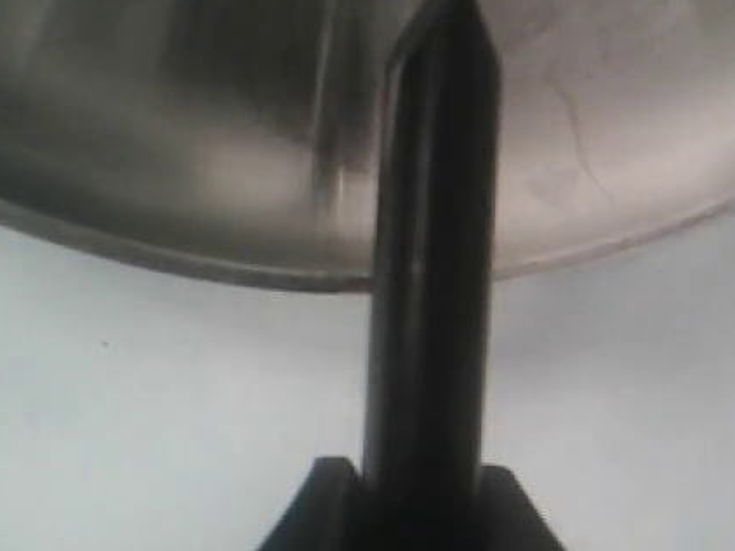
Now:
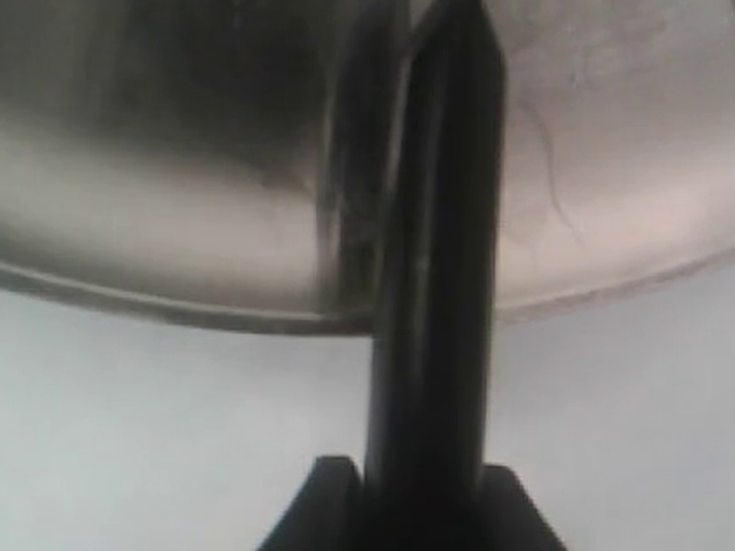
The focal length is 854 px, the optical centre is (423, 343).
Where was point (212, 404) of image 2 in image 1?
[253, 506]
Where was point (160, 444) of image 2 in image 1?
[210, 544]
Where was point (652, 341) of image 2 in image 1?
[630, 433]
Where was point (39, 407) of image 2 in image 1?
[109, 516]
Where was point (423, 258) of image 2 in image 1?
moved
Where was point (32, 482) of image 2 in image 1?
out of view
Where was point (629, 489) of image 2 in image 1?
out of view
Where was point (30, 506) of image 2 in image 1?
out of view
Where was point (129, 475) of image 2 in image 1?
out of view
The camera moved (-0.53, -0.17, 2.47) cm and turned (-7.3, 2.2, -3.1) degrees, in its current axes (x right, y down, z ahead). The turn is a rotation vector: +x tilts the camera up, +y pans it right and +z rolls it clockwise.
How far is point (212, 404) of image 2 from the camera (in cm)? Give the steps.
In image 1: (253, 506)
Lens distortion: small
With the camera's turn undone = (253, 506) rotated by (7.3, -2.2, 3.1) degrees = (216, 386)
Disparity in y = 386 - 404 = -18 px
Pixels from centre = 386 - 343 = 43 px
Depth = (focal length · move down - pixels from centre · move ahead) / disparity = (854 · (-0.17) - 43 · 2.47) / (-18) = (-145.18 - 106.21) / (-18) = -251.39 / (-18) = 14.0 cm
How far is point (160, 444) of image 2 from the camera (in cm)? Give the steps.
In image 1: (210, 544)
Lens distortion: small
With the camera's turn undone = (210, 544) rotated by (7.3, -2.2, 3.1) degrees = (172, 421)
Disparity in y = 421 - 444 = -23 px
Pixels from centre = 421 - 343 = 78 px
Depth = (focal length · move down - pixels from centre · move ahead) / disparity = (854 · (-0.17) - 78 · 2.47) / (-23) = (-145.18 - 192.66) / (-23) = -337.84 / (-23) = 14.7 cm
